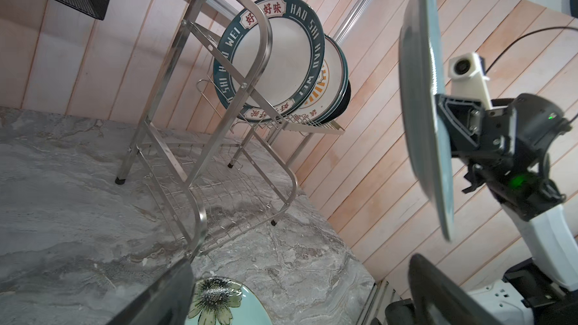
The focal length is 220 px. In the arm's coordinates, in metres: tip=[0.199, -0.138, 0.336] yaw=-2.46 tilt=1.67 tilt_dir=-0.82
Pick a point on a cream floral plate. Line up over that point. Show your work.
Cream floral plate: pixel (225, 308)
Spot straight below the gripper: below the image
Offset right in the image ≈ 0.058 m
Offset up in the image ≈ 0.186 m
Image right, in the arm's axes = (cos(yaw), sin(yaw)) = (cos(-2.46), sin(-2.46)) = (-0.777, -0.630)
Image up, in the arm's axes = (-sin(yaw), cos(yaw)) = (0.630, -0.777)
Move = offset right × image right + offset up × image up = 0.058 × (-0.777, -0.630) + 0.186 × (0.630, -0.777) = (0.072, -0.181) m
Goal = tip + move = (0.199, -0.138) + (0.072, -0.181) = (0.271, -0.319) m
Length of the move = √(0.072² + (-0.181)²) = 0.195 m
Lined up already (within 0.02 m)? 0.195 ≥ 0.02, so no
